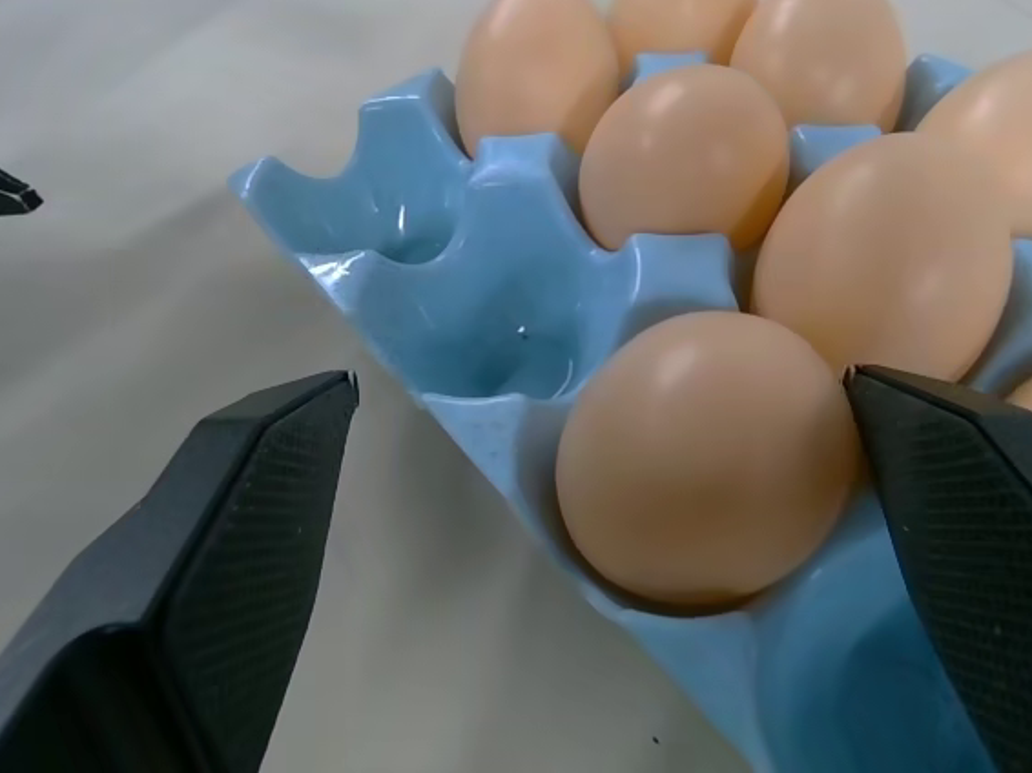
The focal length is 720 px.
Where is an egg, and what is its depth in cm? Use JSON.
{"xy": [710, 453], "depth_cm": 8.5}
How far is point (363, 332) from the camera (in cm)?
13.0
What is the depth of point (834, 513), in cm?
9.1
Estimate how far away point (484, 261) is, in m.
0.147
